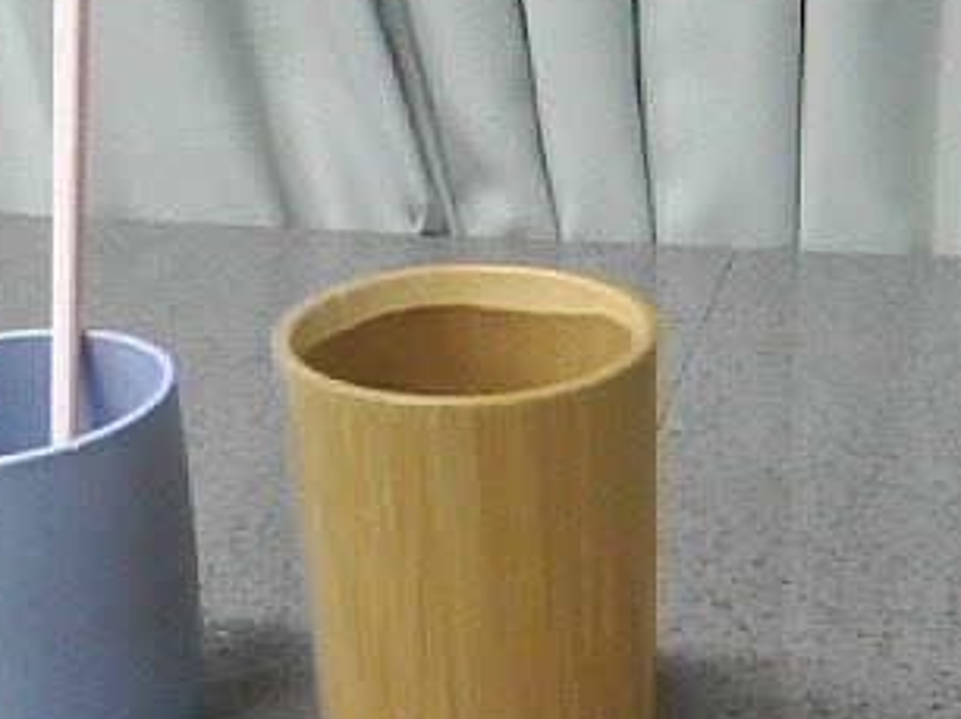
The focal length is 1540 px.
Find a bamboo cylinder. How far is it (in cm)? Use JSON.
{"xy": [469, 403], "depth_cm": 29.4}
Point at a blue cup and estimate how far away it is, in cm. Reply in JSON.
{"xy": [36, 560], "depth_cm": 34.8}
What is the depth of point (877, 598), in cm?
47.6
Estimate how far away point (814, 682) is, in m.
0.44
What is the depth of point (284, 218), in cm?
81.1
